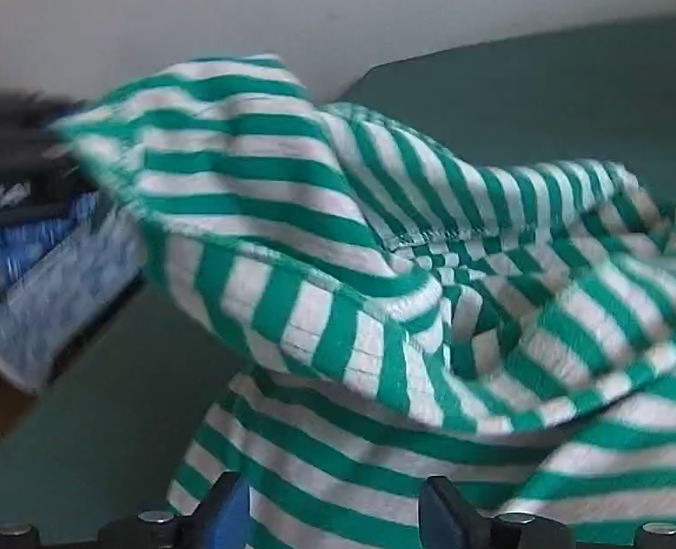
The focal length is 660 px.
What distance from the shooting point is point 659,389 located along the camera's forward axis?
191mm

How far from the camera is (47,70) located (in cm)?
107.5

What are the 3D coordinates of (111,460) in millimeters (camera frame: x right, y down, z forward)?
(-140, 112, 375)

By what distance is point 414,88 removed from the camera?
2.141 feet

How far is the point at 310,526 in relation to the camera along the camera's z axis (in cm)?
22.4

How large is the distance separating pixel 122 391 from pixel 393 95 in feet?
1.338

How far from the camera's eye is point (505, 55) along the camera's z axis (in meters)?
0.613

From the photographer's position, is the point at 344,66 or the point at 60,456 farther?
the point at 344,66

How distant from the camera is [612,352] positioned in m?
0.203

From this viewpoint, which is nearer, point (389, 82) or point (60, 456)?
point (60, 456)

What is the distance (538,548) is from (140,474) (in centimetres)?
31.2

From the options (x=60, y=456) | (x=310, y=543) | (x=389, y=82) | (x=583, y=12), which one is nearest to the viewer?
(x=310, y=543)

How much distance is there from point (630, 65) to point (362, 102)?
11.84 inches

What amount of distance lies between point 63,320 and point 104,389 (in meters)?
0.244

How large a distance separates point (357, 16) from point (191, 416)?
528 millimetres

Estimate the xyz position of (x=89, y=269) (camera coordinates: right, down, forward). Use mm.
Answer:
(-293, -10, 739)

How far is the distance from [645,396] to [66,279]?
0.705 meters

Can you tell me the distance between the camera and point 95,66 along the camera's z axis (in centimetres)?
100.6

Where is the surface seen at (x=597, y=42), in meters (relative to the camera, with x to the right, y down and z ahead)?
(0.236, -0.218, 0.547)

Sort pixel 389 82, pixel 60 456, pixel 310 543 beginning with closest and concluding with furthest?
pixel 310 543 < pixel 60 456 < pixel 389 82

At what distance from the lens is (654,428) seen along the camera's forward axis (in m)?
0.182

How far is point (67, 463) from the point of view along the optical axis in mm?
397

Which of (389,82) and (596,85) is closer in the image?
(596,85)
